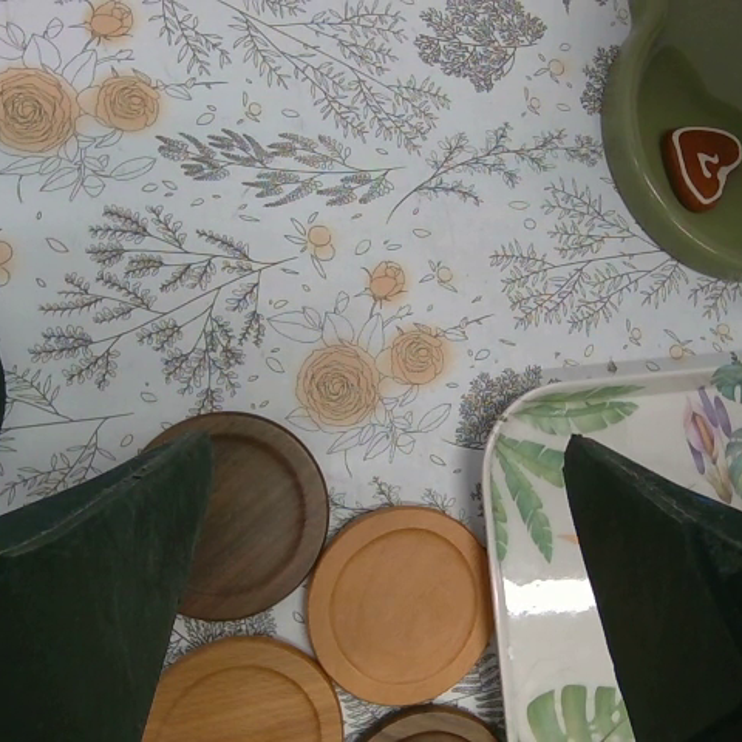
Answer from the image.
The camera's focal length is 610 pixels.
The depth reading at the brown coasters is 0.28 meters.
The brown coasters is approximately 0.09 meters in width.
